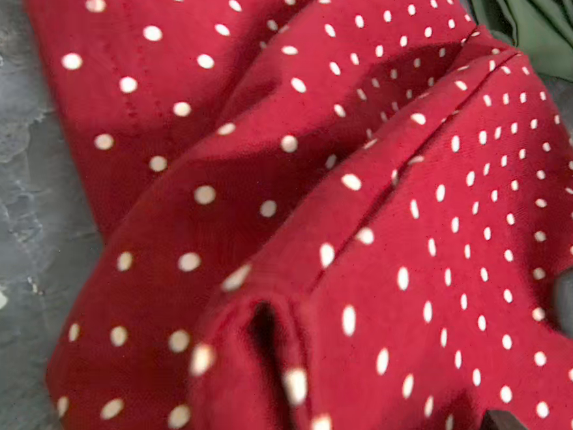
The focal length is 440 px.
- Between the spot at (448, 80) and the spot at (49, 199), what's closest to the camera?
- The spot at (49, 199)
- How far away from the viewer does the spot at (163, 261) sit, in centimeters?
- 9.1cm
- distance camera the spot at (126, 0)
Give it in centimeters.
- 11.6cm
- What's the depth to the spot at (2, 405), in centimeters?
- 9.3cm
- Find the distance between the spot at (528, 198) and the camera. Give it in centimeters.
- 14.5cm
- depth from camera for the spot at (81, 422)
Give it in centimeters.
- 8.3cm
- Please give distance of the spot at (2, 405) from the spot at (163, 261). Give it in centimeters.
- 4.2cm
